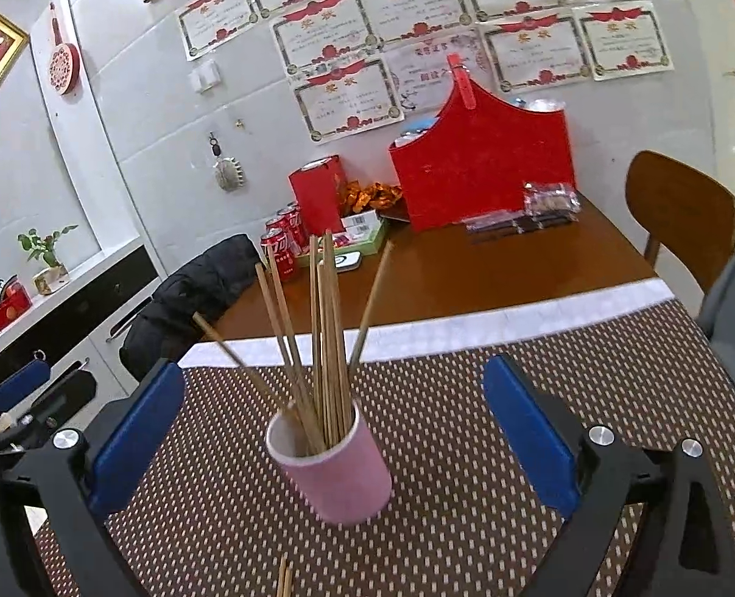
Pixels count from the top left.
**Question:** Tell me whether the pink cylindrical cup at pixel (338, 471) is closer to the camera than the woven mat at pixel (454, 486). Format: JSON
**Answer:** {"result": true}

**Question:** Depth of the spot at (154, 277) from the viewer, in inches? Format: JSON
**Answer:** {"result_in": 53.7}

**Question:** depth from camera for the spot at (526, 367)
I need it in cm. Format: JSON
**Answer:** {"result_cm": 40.4}

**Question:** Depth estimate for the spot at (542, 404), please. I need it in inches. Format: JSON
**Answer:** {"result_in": 3.4}

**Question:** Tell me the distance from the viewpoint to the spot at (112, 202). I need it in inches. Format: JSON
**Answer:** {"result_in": 49.3}

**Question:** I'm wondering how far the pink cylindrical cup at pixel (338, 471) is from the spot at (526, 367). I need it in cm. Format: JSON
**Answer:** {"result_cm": 25.0}

